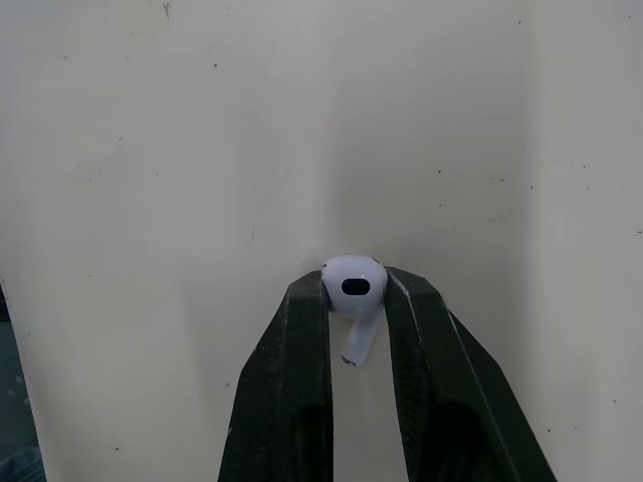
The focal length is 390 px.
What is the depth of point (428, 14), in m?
0.099
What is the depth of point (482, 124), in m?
0.104
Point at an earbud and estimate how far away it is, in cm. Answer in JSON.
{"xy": [354, 280], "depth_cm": 9.4}
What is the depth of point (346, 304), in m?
0.094
